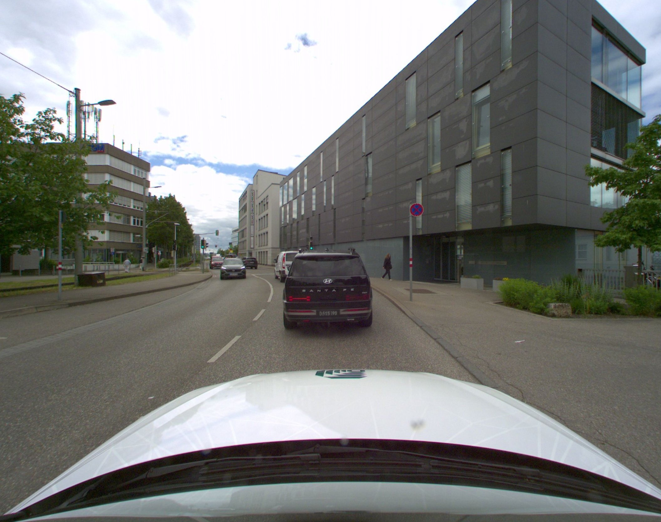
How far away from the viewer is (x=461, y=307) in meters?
8.56

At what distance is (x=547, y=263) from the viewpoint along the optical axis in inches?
552

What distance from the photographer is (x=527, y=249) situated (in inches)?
583

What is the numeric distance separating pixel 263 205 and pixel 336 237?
122ft

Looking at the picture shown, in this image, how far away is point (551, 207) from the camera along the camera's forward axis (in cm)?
1154

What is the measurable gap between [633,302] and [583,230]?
682 cm

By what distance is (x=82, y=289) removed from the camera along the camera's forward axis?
46.0ft

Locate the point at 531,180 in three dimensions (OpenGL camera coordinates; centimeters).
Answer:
(767, 304, -1134)

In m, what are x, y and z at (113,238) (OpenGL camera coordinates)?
(-39.14, 4.04, -55.64)

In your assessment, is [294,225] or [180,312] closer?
[180,312]

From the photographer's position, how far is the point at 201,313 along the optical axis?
28.7 ft

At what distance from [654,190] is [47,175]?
18556 mm

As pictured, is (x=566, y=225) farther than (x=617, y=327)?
Yes

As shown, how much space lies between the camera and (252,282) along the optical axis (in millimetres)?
19367

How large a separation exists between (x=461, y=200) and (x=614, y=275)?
6531mm

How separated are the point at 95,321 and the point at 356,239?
61.3ft

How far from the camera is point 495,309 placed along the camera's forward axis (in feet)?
27.1

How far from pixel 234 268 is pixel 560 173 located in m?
19.7

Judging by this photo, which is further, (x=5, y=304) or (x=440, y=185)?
(x=440, y=185)

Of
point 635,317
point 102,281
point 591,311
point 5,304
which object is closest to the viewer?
point 635,317

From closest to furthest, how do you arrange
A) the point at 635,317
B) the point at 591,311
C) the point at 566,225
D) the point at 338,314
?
the point at 338,314 → the point at 635,317 → the point at 591,311 → the point at 566,225

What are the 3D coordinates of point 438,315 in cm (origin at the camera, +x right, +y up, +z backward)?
(263, -132, -738)

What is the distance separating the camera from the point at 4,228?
10988 millimetres
